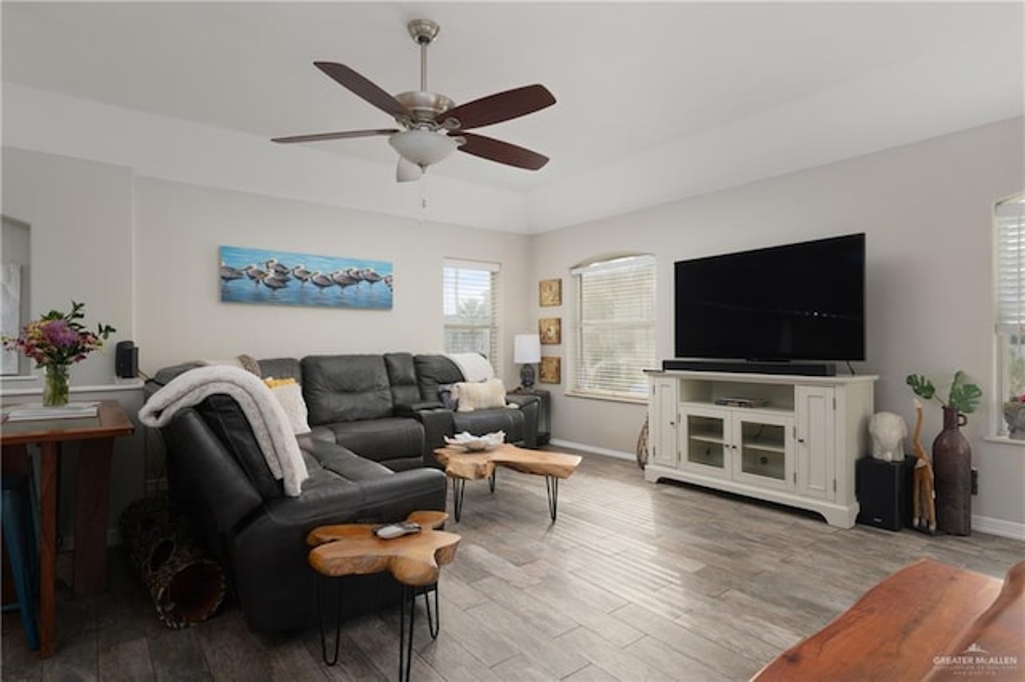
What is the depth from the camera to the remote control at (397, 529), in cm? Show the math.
Edges: (373, 534), (421, 526)
Actual span across the line of sight: about 18.6 cm
Apparent span = sqrt((421 - 373)^2 + (534 - 526)^2) = 49 px
Focal length: about 520 px
Distance from the camera = focal length * actual span / apparent span = 520 * 18.6 / 49 = 197.4 cm
